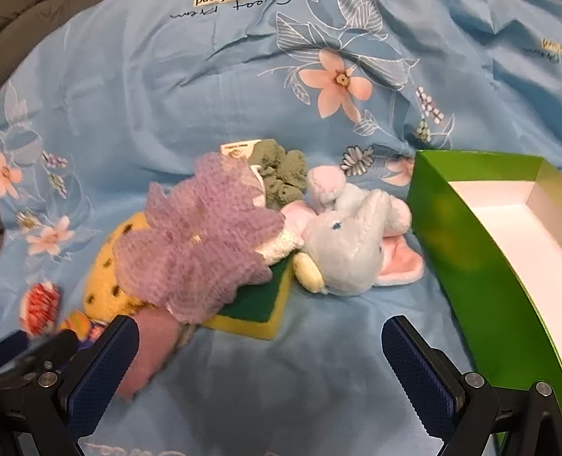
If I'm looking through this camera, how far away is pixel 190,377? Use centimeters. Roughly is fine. 18 centimeters
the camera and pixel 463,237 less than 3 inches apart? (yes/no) No
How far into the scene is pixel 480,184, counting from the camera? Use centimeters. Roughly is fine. 25 centimeters
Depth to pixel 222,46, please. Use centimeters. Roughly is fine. 31 centimeters
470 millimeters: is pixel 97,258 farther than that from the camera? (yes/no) No
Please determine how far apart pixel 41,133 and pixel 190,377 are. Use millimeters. 461 millimeters
